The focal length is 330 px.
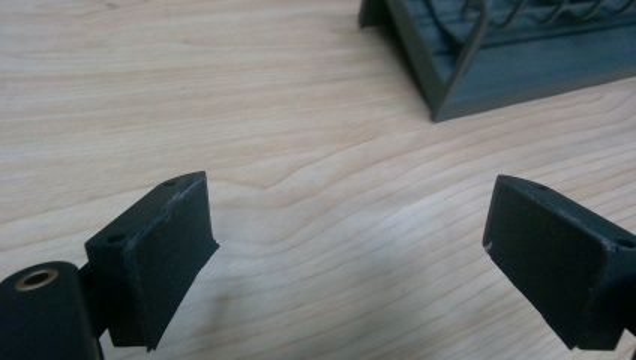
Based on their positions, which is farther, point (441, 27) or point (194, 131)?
point (441, 27)

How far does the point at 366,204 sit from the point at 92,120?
0.13 meters

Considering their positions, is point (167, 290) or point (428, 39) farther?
point (428, 39)

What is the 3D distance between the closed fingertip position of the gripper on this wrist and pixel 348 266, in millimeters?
27

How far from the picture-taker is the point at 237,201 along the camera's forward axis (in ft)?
0.44

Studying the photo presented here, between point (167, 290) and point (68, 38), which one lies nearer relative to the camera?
point (167, 290)

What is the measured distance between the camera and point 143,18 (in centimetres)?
19.8

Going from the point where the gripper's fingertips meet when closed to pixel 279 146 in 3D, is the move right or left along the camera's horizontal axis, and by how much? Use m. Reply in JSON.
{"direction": "left", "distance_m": 0.028}

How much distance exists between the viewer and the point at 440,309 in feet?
0.39

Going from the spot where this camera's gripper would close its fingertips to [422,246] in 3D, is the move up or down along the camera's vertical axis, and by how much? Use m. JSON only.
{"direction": "down", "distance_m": 0.020}

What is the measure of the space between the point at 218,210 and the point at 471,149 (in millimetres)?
127

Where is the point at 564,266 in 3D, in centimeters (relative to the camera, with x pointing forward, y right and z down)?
(7.0, 5.3, 1.9)

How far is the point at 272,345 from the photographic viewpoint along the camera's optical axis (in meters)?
0.11

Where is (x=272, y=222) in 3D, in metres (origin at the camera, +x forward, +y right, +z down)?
(0.131, -0.018, 0.017)

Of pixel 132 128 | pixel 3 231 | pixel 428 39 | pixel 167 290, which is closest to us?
pixel 167 290

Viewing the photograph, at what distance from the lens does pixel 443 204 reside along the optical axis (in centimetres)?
14.5

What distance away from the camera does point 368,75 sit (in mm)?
190

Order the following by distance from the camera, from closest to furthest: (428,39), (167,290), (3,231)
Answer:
(167,290), (3,231), (428,39)

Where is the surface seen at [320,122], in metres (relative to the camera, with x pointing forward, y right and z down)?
(0.165, 0.001, -0.029)

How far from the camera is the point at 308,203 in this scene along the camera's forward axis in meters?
0.14

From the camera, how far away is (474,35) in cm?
14.6

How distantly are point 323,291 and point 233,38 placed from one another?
0.16 m

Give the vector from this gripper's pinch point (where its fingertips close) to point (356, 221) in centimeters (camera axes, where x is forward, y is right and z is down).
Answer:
(2.2, 0.6, 1.0)

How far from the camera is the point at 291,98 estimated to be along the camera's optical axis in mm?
172

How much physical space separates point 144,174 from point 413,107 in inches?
5.42

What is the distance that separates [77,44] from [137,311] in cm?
18.1
